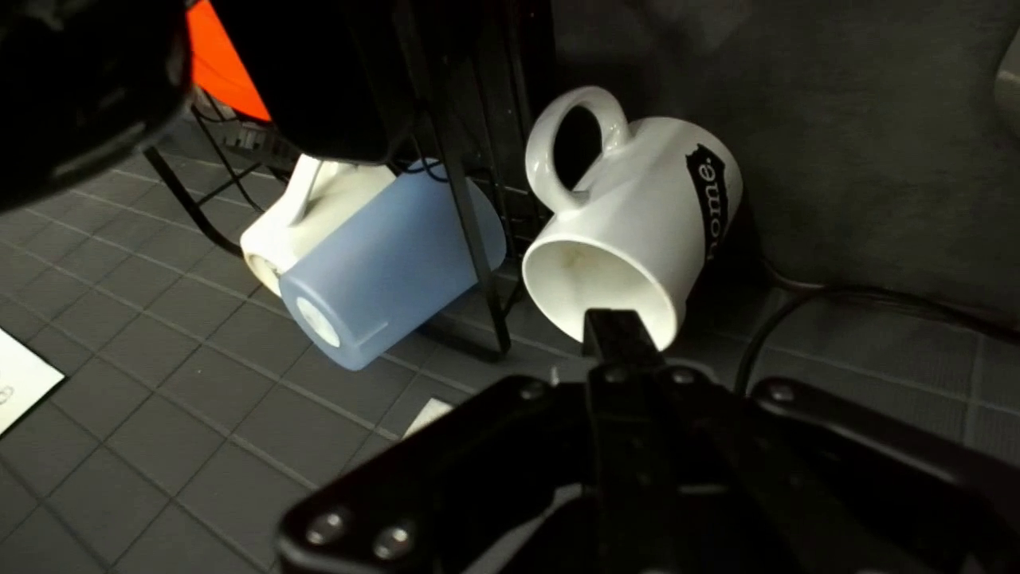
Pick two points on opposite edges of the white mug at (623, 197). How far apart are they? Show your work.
Actual span ≈ 12.9 cm
Opposite edges: (570, 337), (655, 117)
Span in the image = √((655 − 570)² + (337 − 117)²) = 236 px
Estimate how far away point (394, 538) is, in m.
0.085
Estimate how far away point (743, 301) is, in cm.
36.6
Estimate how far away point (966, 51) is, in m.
0.236
